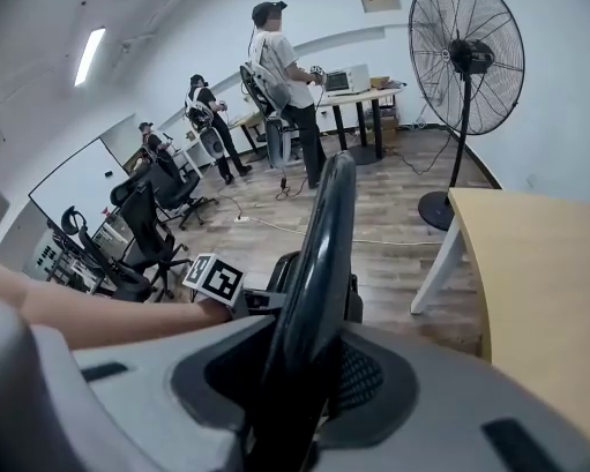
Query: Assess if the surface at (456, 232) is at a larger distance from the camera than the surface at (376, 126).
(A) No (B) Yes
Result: A
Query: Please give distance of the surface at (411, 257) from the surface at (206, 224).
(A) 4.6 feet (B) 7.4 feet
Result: B
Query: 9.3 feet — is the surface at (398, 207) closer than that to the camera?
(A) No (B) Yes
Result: B
